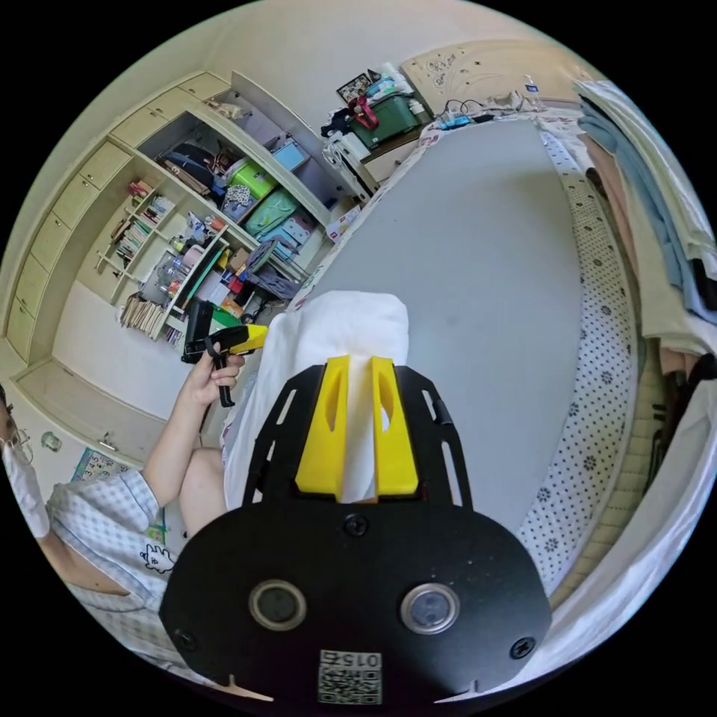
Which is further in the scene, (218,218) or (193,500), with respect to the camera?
(218,218)

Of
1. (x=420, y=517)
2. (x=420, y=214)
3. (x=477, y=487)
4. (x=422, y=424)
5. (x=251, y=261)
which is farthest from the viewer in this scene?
(x=251, y=261)

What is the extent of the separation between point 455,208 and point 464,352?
0.306 metres

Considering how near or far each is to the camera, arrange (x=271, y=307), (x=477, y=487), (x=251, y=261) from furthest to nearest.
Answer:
(x=271, y=307) > (x=251, y=261) > (x=477, y=487)

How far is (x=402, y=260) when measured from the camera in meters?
0.311

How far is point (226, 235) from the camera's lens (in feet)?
5.458

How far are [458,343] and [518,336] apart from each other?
0.057m

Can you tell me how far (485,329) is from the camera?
18.0 cm

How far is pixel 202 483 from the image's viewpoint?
1.180ft

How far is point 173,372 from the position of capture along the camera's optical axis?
6.479 ft

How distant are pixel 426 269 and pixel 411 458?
270 mm

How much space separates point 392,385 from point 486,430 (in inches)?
4.07

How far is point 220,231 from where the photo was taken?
1.545 meters

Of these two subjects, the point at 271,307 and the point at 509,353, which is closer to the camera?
the point at 509,353

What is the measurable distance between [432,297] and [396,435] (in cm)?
20.9

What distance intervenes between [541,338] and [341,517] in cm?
19.2

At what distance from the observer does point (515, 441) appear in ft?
0.422

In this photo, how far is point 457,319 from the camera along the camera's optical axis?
205 mm

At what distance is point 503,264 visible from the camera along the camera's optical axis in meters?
0.192

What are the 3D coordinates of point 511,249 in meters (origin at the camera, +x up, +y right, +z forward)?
(0.141, 0.178, 0.190)

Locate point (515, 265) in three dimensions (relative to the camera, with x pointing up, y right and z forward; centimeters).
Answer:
(11.3, 16.9, 18.0)

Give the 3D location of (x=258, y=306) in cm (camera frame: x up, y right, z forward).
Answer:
(81.5, -135.7, 252.7)
